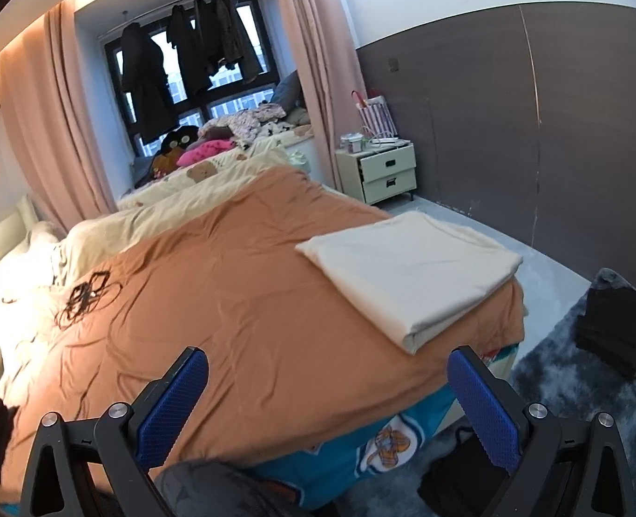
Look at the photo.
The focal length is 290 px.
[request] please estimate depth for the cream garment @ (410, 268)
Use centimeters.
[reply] Approximately 53.1 cm.
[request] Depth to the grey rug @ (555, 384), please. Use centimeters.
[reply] That's 60.3 cm.
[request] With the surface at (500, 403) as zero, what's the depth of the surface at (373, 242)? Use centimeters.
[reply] Depth difference is 58.5 cm.
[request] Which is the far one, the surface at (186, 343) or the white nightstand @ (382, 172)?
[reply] That's the white nightstand @ (382, 172).
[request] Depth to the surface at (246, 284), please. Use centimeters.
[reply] 68.9 cm from the camera.
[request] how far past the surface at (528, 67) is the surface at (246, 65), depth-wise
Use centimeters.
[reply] Around 100.7 cm, I think.
